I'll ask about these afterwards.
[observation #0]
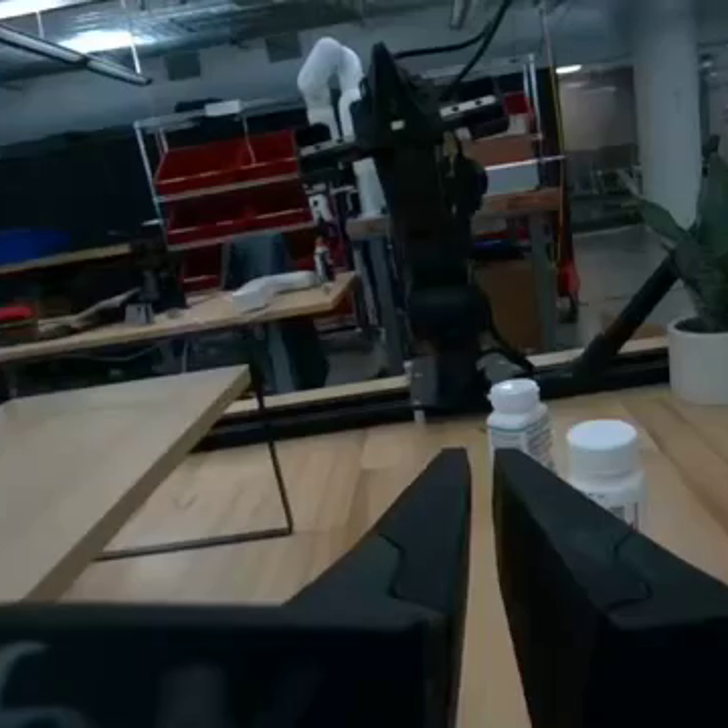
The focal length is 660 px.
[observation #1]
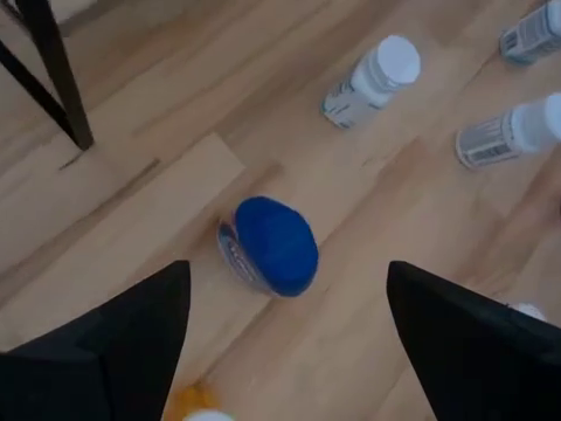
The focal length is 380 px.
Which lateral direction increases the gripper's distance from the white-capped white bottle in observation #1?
left
